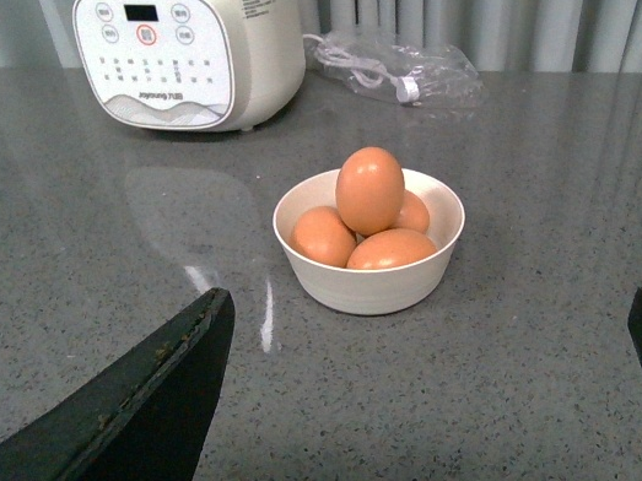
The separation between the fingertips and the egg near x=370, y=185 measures 188 millimetres.
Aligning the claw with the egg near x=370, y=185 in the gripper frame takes 16 millimetres to the left and 70 millimetres down.
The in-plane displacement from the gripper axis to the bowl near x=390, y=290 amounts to 4 millimetres to the left and 117 millimetres down.
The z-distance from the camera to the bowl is 277 millimetres.
